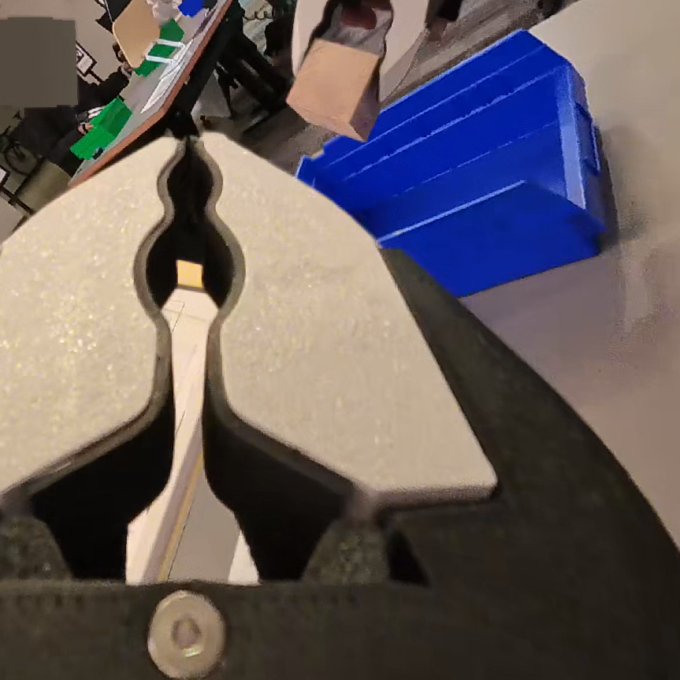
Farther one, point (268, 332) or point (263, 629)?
Point (268, 332).
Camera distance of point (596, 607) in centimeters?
About 6.7 cm.
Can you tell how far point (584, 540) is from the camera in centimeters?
About 7.2 cm.
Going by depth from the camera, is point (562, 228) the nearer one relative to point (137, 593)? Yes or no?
No.
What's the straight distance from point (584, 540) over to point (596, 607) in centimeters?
About 0.6 cm.
